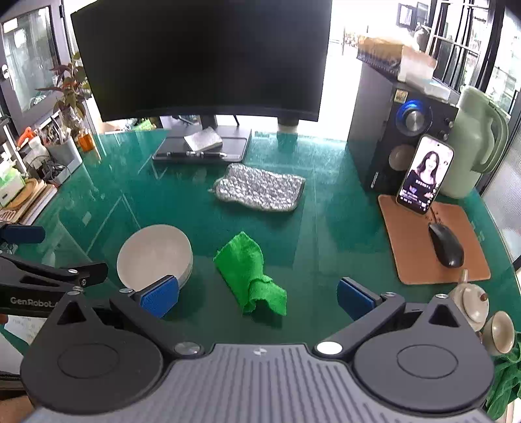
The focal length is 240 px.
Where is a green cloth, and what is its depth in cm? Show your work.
Position in the image: (249, 272)
Edge pixels: (228, 241), (267, 307)
Apparent size = sqrt((267 - 228)**2 + (307 - 241)**2) = 77 px
Real size ~ 11.3 cm
Distance from the camera = focal length * real size / apparent size = 240 * 11.3 / 77 = 35.2 cm
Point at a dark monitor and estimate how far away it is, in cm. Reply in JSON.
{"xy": [202, 59], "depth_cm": 38.5}
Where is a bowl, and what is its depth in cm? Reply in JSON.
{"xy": [153, 255], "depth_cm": 33.3}
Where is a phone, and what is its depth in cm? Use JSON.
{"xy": [425, 174], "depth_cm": 38.0}
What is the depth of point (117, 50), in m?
0.358
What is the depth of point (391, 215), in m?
0.430
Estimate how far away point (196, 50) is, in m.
0.372
